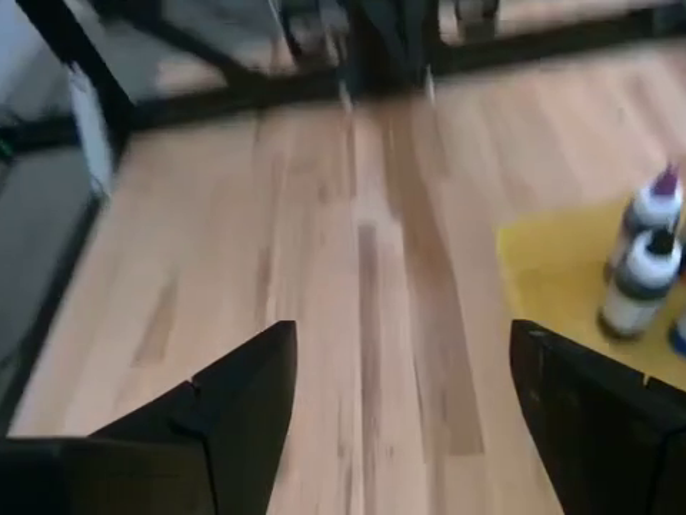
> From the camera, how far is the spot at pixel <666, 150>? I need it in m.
The camera is 0.450 metres from the spot at pixel <666, 150>.
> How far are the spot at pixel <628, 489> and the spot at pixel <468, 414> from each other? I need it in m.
Around 0.296 metres, point to point.
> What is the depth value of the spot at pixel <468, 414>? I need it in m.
About 0.342 metres.
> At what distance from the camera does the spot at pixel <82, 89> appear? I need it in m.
I'd estimate 0.572 metres.
